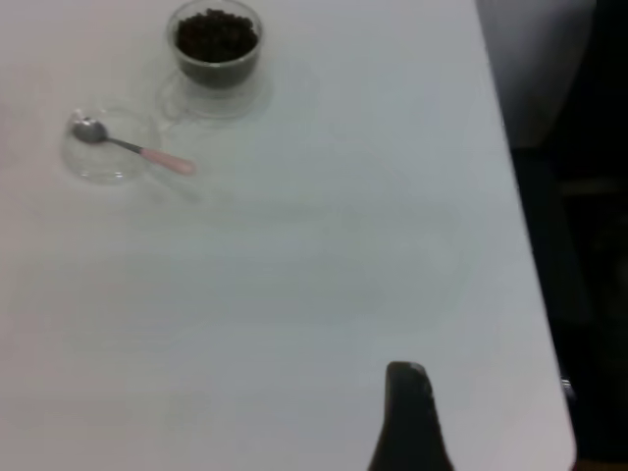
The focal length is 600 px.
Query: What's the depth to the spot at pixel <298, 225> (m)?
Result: 0.53 meters.
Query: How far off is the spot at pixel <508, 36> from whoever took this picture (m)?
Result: 0.96 meters.
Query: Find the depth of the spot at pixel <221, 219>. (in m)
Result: 0.53 meters.
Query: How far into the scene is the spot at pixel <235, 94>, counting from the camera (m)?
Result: 0.59 meters.
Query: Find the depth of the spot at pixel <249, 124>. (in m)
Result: 0.58 meters.
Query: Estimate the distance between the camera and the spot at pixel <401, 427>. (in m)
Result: 0.10 meters.
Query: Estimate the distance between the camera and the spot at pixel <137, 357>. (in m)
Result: 0.47 meters.
